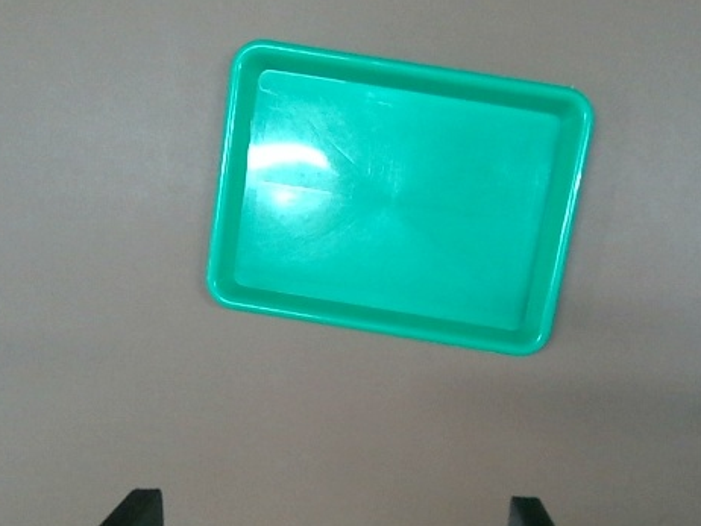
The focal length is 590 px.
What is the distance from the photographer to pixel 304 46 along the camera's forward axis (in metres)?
0.560

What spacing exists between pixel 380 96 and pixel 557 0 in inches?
7.32

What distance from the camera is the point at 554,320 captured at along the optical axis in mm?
579

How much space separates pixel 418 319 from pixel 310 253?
125 millimetres

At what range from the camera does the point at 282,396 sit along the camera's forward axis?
0.606 meters

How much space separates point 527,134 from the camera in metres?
0.566

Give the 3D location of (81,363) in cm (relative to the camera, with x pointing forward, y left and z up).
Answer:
(61.9, 28.2, -10.5)

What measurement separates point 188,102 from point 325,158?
0.470 feet

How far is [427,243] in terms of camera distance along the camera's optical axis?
1.910 feet

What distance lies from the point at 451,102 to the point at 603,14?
0.527ft

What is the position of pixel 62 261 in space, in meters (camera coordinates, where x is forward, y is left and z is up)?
(0.612, 0.294, 0.001)

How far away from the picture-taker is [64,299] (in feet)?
2.017

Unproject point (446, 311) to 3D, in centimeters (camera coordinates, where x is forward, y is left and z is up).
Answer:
(58.5, -9.7, -4.9)

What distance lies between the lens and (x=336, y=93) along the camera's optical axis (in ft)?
1.899

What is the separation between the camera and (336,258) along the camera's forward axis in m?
0.591

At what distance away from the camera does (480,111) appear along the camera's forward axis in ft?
1.867

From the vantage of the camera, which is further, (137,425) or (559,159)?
(137,425)

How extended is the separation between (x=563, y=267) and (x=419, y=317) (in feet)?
0.480

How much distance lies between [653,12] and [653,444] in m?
0.423
